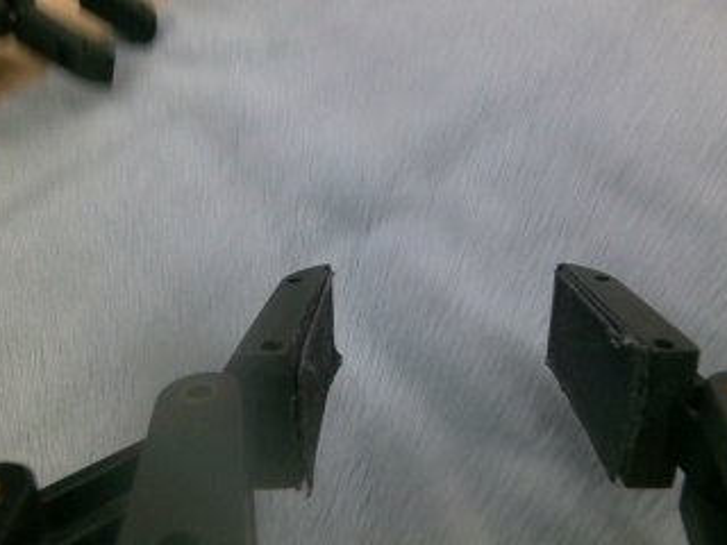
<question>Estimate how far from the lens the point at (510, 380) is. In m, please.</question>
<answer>Its depth is about 0.13m.</answer>
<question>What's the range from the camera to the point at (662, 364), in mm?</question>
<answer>66mm, roughly.</answer>
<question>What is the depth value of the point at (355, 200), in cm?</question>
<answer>About 18cm.</answer>
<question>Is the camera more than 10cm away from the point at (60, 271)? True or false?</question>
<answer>True.</answer>
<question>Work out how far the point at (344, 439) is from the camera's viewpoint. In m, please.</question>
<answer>The camera is 0.14m from the point at (344, 439).</answer>
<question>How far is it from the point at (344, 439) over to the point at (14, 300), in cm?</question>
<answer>About 15cm.</answer>
